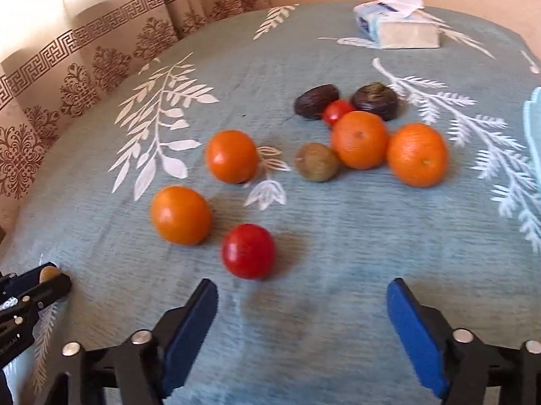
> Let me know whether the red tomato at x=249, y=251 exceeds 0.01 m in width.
yes
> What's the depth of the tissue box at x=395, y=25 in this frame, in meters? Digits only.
0.273
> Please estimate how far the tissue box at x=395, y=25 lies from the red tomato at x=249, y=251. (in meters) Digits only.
0.337
